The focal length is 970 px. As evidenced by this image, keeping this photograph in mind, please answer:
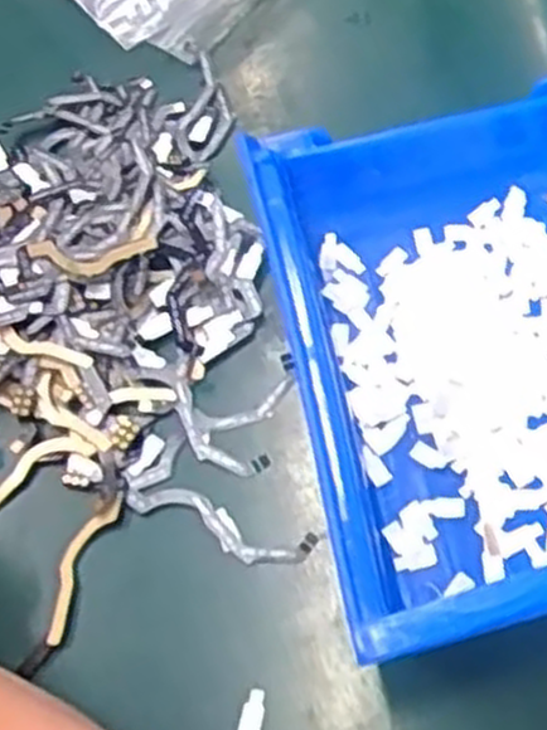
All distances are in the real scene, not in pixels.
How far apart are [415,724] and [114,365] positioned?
121mm

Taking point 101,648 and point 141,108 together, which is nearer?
point 101,648

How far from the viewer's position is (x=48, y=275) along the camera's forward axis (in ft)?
0.943

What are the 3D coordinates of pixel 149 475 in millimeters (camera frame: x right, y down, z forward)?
(-31, 28, 271)

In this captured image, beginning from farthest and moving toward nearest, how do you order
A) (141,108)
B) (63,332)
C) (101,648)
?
(141,108) → (63,332) → (101,648)

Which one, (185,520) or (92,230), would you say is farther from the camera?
(92,230)

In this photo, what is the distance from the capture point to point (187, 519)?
0.267m

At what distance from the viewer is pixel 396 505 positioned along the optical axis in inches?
9.99

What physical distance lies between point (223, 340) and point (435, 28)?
13.6 cm

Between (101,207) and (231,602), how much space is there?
0.120 meters

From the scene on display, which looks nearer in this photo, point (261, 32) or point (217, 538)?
point (217, 538)

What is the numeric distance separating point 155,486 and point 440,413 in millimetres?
77

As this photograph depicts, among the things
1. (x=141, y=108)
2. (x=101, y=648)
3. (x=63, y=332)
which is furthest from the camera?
(x=141, y=108)

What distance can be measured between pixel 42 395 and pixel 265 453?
64 mm

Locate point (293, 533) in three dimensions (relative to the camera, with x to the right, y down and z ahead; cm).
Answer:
(0.6, 4.2, 25.9)

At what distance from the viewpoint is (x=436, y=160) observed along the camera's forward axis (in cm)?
26.8

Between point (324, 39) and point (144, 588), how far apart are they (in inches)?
7.37

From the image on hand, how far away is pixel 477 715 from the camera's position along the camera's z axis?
0.239m

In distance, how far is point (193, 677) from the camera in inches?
9.89

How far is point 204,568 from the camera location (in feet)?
0.857

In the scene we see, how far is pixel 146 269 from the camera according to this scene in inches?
11.33

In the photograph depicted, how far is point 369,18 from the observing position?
1.080 feet

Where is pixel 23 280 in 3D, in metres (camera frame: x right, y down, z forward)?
(-0.070, -0.025, 0.288)
